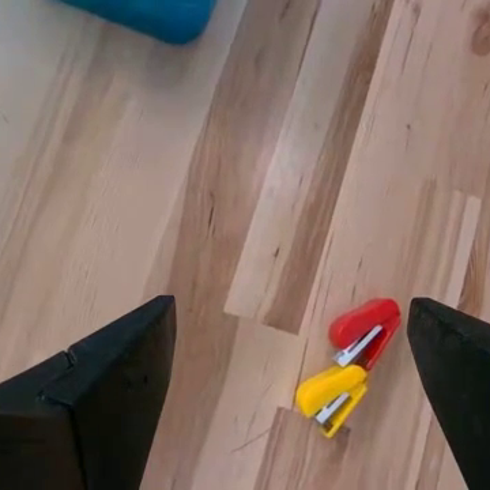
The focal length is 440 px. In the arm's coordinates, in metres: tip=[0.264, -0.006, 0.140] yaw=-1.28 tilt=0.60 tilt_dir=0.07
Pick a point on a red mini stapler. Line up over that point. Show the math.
Red mini stapler: at (366, 331)
Where the gripper would land: (236, 341)
Gap right in the image ≈ 0.069 m
Gap up in the image ≈ 0.005 m
Image right, in the arm's axes = (cos(yaw), sin(yaw)) = (cos(-1.28), sin(-1.28)) = (0.287, -0.958)
Image up, in the arm's axes = (-sin(yaw), cos(yaw)) = (0.958, 0.287)
Move = gap right × image right + gap up × image up = 0.069 × (0.287, -0.958) + 0.005 × (0.958, 0.287) = (0.025, -0.065) m
Target = tip + move = (0.264, -0.006) + (0.025, -0.065) = (0.289, -0.071) m
Distance to move = √(0.025² + (-0.065)²) = 0.070 m
Lined up to begin with (within 0.02 m)? 0.070 ≥ 0.02, so no
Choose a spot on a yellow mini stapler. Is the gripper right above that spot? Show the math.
Yellow mini stapler: at (332, 398)
Where the gripper would land: (236, 341)
Gap right in the image ≈ 0.050 m
Gap up in the image ≈ -0.029 m
Image right, in the arm's axes = (cos(yaw), sin(yaw)) = (cos(-1.28), sin(-1.28)) = (0.287, -0.958)
Image up, in the arm's axes = (-sin(yaw), cos(yaw)) = (0.958, 0.287)
Move = gap right × image right + gap up × image up = 0.050 × (0.287, -0.958) + (-0.029) × (0.958, 0.287) = (-0.013, -0.056) m
Target = tip + move = (0.264, -0.006) + (-0.013, -0.056) = (0.251, -0.062) m
Distance to move = √((-0.013)² + (-0.056)²) = 0.057 m
Lined up (within 0.02 m)? 0.057 ≥ 0.02, so no
